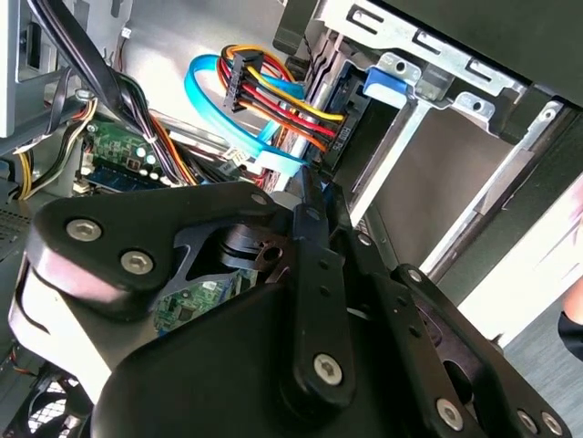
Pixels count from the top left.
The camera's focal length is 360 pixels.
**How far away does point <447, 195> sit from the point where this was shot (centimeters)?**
Roughly 21.0 centimeters.

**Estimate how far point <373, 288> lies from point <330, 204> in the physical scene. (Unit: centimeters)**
Around 5.1 centimeters.

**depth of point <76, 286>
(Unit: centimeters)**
6.7 centimeters.

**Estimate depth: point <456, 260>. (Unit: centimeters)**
That's 16.4 centimeters.

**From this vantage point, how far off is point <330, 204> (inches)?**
The camera is 5.5 inches from point <330, 204>.

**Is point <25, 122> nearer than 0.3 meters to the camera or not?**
yes

